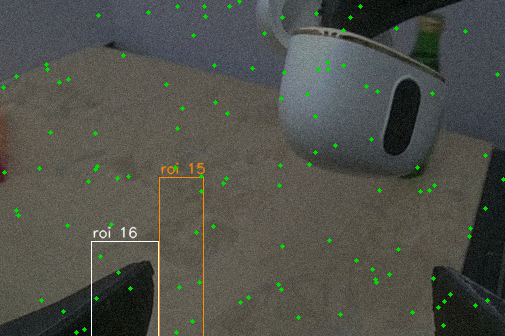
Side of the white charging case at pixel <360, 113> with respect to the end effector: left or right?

right

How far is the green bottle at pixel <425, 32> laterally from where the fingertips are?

0.125 meters right

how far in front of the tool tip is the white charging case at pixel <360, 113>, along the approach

0.009 meters

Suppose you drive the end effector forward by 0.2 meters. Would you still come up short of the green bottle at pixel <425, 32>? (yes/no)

yes

